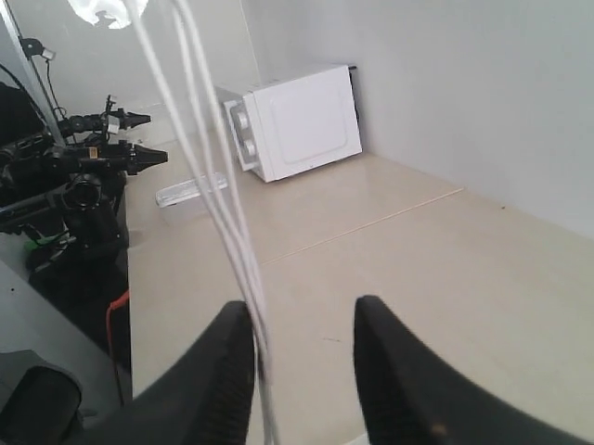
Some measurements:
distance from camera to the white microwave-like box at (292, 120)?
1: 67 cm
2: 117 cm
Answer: 2: 117 cm
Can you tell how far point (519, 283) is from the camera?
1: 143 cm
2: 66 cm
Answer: 2: 66 cm
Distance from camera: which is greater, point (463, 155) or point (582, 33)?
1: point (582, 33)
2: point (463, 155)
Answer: 2: point (463, 155)
